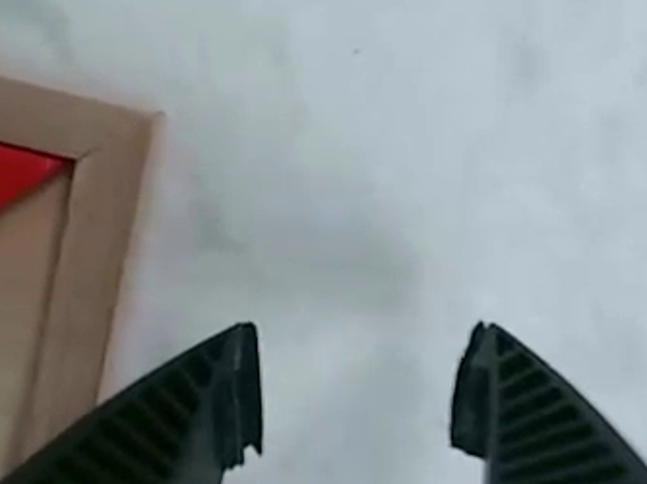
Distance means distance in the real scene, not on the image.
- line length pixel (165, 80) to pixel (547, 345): 7.3 cm
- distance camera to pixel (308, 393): 14.4 cm
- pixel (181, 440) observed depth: 10.5 cm
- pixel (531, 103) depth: 13.2 cm
